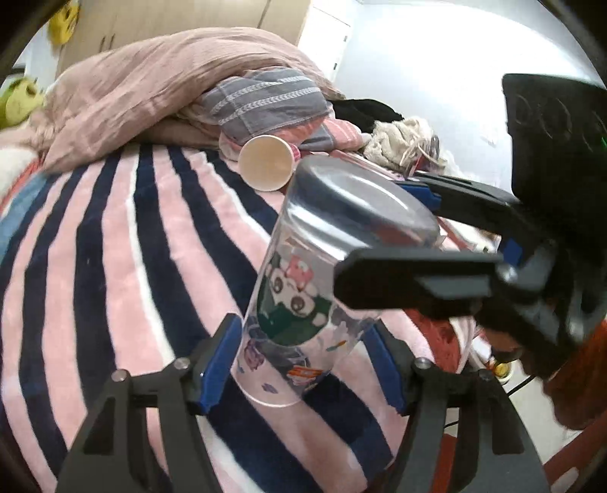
> Give me the depth of the bed near (114, 266). Tell me briefly.
Maybe 0.16 metres.
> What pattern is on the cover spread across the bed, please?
Pink, navy and white stripes
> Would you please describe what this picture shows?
A black and blue gripper holds a clear cup with cartoon decorations over a bed with a striped cover, with a paper cup, bedding and clothes behind it.
> Give me the depth of the point at (369, 112). Answer in a sentence.
It's roughly 0.79 metres from the lens.
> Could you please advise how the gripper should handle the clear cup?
Hold it gently by its sides with just enough force to keep it from slipping, so it doesn't crack or deform.
> How much farther from the viewer is the point at (464, 93) than the point at (180, 334)? Tell me briefly.
Roughly 1.24 metres.
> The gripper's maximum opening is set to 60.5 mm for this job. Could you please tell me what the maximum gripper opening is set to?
60.5 mm
